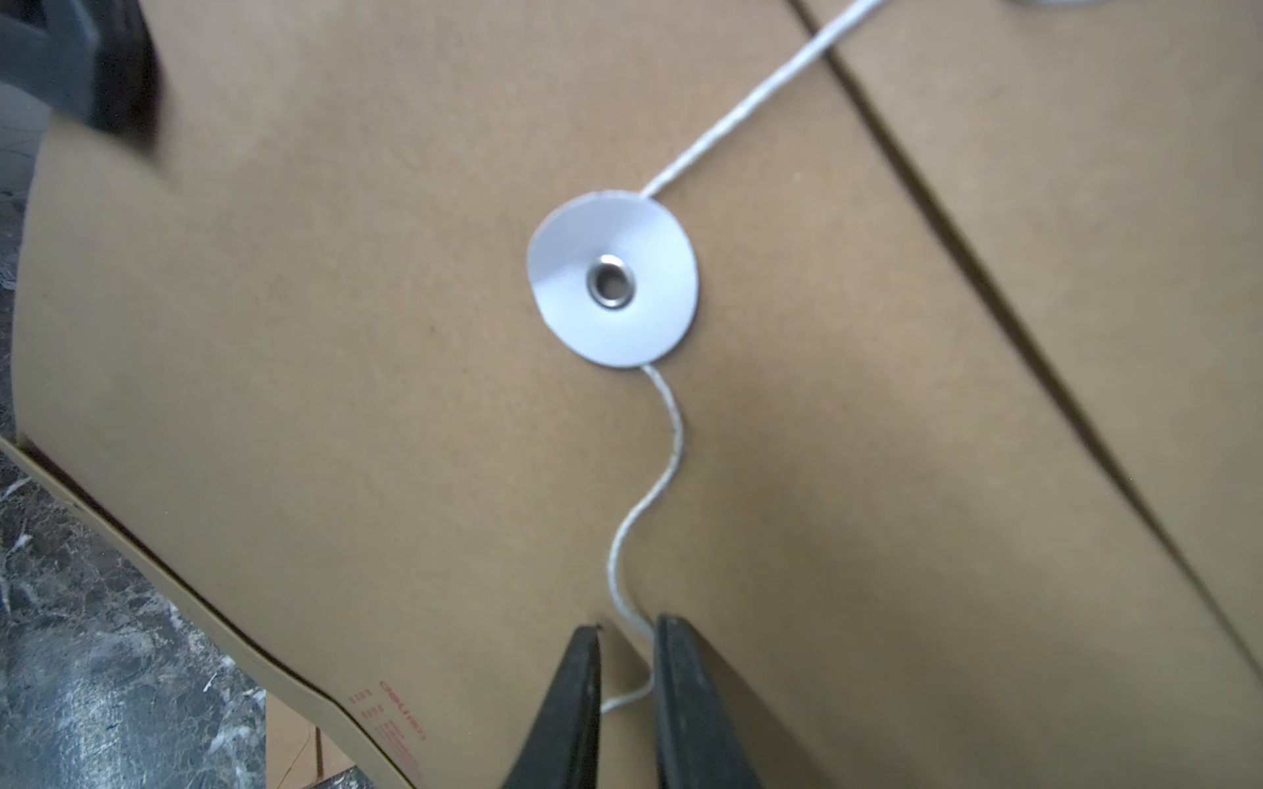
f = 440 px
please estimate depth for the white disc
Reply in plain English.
Depth: 0.066 m.

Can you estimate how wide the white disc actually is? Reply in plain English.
Maybe 0.026 m.

